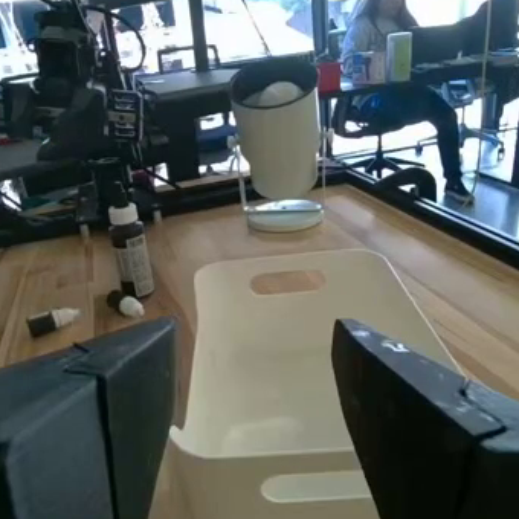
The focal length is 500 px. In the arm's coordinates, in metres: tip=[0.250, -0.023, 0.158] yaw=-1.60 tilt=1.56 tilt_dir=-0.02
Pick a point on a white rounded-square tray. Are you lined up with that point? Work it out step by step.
White rounded-square tray: at (312, 357)
Where the gripper would land if lowered vertically: below the image
Gap right in the image ≈ 0.040 m
Gap up in the image ≈ 0.231 m
Image right, in the arm's axes = (cos(yaw), sin(yaw)) = (cos(-1.60), sin(-1.60)) = (-0.029, -1.000)
Image up, in the arm's axes = (-sin(yaw), cos(yaw)) = (1.000, -0.029)
Move = gap right * image right + gap up * image up = 0.040 * (-0.029, -1.000) + 0.231 * (1.000, -0.029) = (0.230, -0.047) m
Target = tip + move = (0.250, -0.023) + (0.230, -0.047) = (0.480, -0.070) m
Distance to move = sqrt(0.230^2 + (-0.047)^2) = 0.235 m
Lined up (within 0.02 m)? 0.235 >= 0.02, so no
